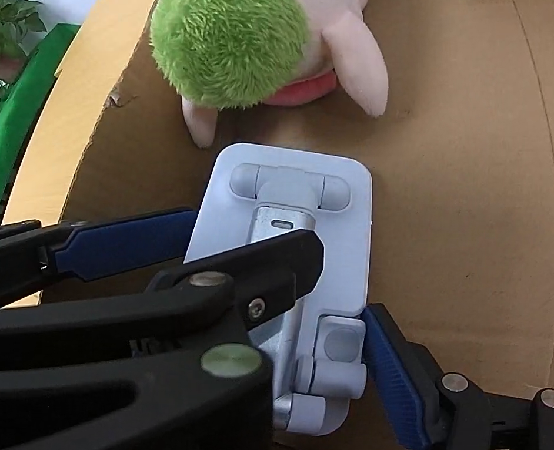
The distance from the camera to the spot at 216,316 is 0.07 m.
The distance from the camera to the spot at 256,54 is 0.12 m.
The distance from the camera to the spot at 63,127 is 0.38 m.
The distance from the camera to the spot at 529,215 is 0.11 m.
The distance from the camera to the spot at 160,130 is 0.17 m.
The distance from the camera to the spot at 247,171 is 0.15 m.
